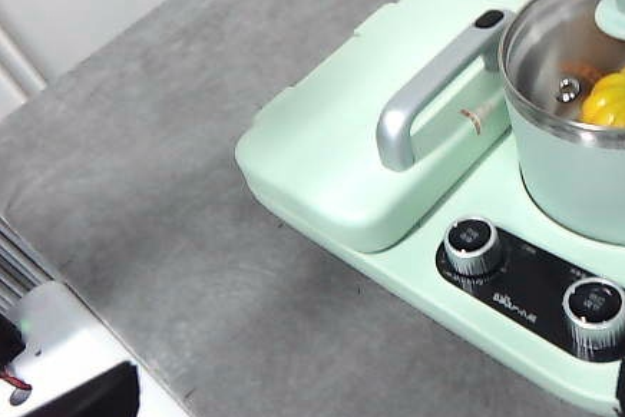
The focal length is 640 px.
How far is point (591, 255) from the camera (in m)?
0.386
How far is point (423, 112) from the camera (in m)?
0.422
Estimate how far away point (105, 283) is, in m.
0.571
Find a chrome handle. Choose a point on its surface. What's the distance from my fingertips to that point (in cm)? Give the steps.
Where the fingertips would meet: at (382, 380), depth ≈ 12.3 cm
Chrome handle: at (478, 40), depth ≈ 43.1 cm
Forward = object depth - fingertip depth = 43.1 - 12.3 = 30.8 cm
Right of the fingertips ≈ 6.6 cm
Down from the fingertips ≈ -15.3 cm
Distance = √(forward² + right² + down²) = √(30.8² + 6.6² + (-15.3)²) = 35.0 cm
